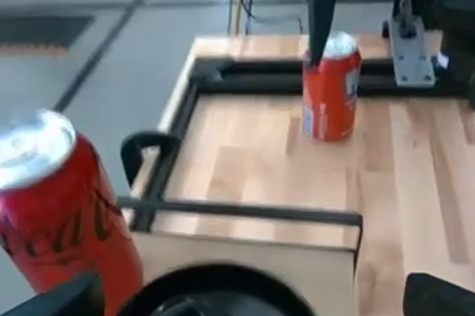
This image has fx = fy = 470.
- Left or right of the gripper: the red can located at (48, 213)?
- I'm going with left.
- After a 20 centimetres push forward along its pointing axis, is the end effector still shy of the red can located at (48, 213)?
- Nope.
